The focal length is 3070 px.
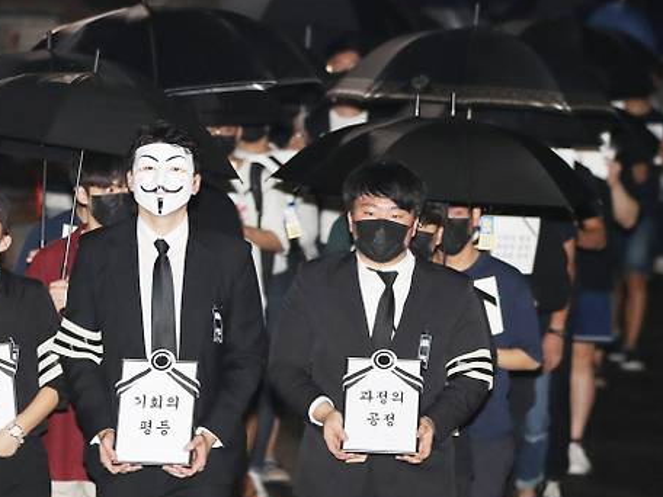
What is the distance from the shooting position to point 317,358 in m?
10.0

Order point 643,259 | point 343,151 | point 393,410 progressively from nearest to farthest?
point 393,410 → point 343,151 → point 643,259

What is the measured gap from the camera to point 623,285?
24178mm

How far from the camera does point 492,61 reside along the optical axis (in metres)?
14.0

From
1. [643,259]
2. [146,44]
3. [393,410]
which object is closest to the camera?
[393,410]

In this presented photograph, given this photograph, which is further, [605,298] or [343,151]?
[605,298]

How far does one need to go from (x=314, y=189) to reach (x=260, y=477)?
417 centimetres

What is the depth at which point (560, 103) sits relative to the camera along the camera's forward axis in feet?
44.6

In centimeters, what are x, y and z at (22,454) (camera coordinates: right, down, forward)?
(-105, 70, 1042)

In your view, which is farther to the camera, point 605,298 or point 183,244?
point 605,298

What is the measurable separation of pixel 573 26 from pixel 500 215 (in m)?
4.06

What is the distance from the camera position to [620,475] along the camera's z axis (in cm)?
1743

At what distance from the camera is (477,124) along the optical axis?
39.8 feet

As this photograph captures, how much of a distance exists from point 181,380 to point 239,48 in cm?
499

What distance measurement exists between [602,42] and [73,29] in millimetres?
4845

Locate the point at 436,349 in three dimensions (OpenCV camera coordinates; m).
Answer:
(0.34, 0.33, 9.98)

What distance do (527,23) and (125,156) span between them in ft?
20.3

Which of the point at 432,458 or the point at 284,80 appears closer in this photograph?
the point at 432,458

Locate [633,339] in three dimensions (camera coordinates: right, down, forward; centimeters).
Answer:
(220, 66, 2241)

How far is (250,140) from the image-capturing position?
15573 mm

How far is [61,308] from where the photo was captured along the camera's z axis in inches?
433

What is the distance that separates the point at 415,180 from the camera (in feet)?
32.8

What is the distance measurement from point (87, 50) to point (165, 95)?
8.58 feet
